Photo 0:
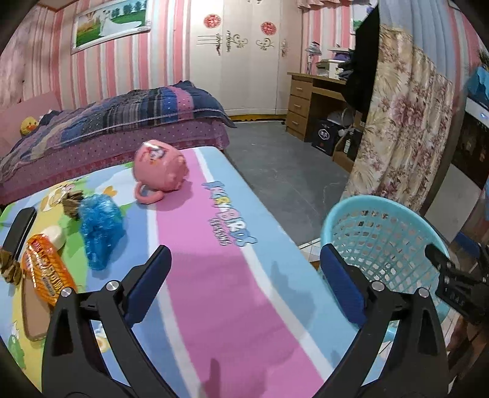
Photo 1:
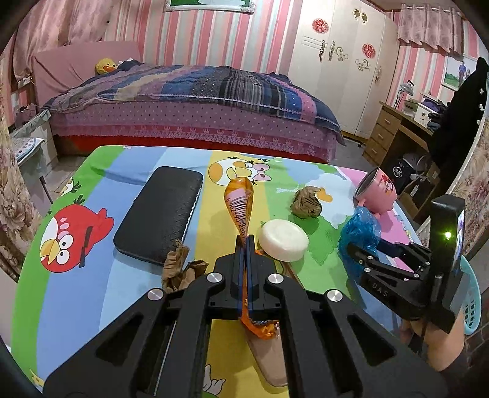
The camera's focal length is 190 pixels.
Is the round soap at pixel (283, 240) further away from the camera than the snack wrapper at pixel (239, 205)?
Yep
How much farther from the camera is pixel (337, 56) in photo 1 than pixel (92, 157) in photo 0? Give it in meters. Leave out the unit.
0.875
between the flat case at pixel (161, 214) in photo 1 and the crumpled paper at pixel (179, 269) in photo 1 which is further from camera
flat case
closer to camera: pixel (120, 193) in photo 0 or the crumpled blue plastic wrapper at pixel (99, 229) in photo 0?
crumpled blue plastic wrapper at pixel (99, 229) in photo 0
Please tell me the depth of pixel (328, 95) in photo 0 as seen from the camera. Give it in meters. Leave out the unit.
1.417
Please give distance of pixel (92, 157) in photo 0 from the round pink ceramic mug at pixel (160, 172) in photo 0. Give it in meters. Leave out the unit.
0.927
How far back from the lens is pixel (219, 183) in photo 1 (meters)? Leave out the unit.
0.296
